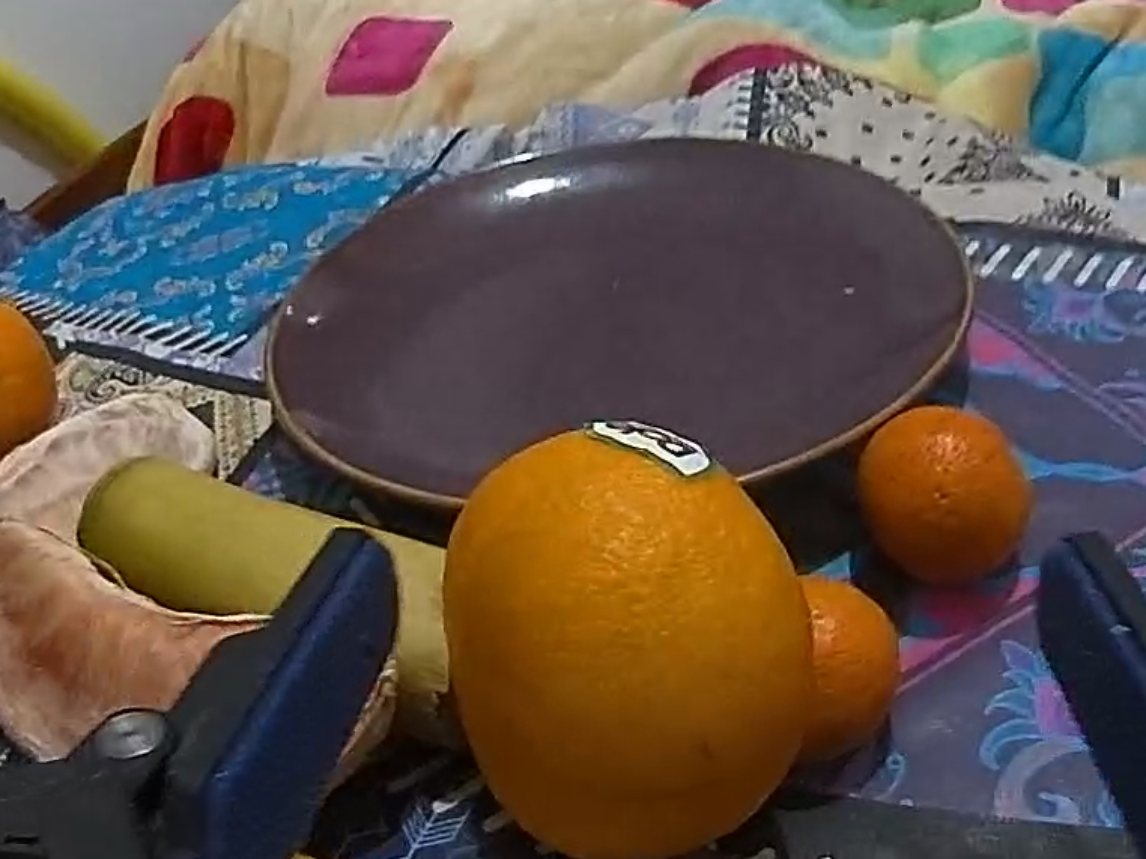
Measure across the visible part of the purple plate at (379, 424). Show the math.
Real span ≈ 18.8 cm
Opposite edges: (264, 367), (966, 279)
Apparent span = √((966 - 264)² + (367 - 279)²) = 707 px
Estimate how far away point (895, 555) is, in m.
0.173
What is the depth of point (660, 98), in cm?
50.9
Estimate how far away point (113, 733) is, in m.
0.063
